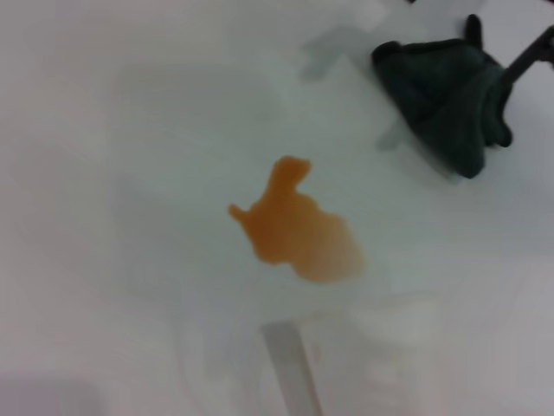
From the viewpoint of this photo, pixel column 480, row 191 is 0.367 metres away.
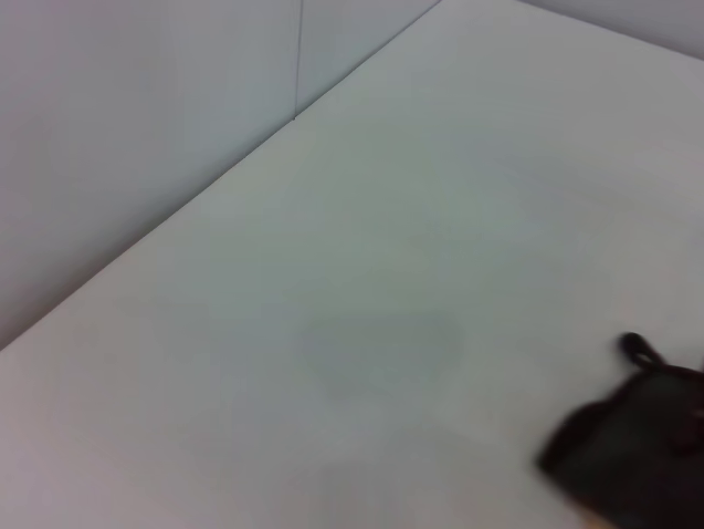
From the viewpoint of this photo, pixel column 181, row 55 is 0.425 metres away.
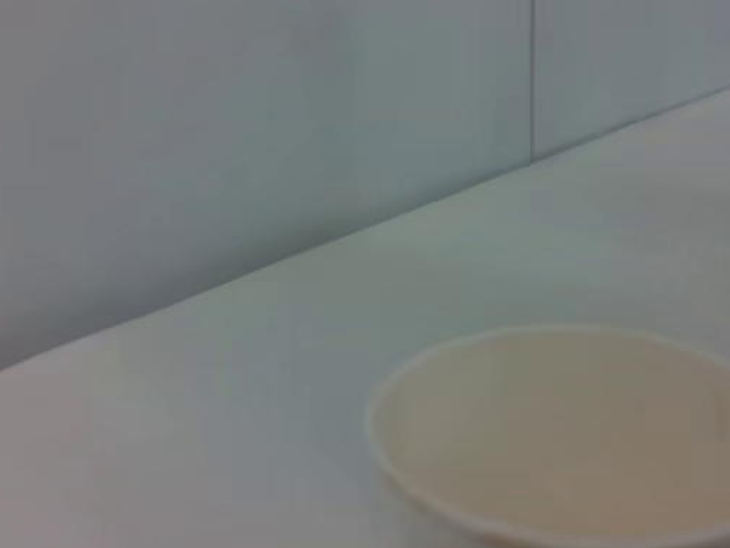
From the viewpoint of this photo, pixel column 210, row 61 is 0.419 metres away.
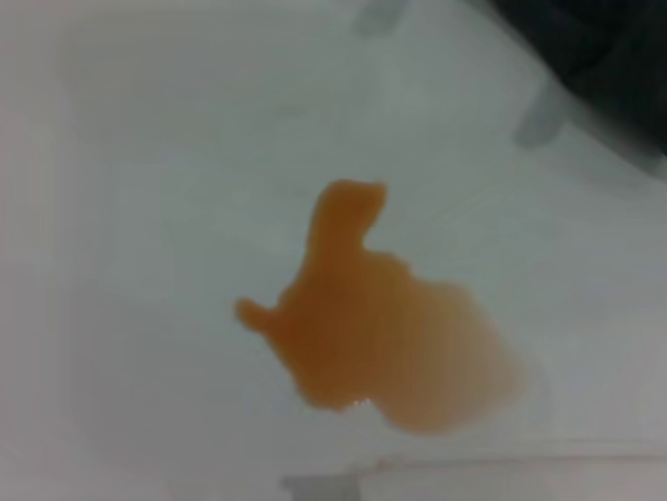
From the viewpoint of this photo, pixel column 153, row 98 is 0.262 metres away.
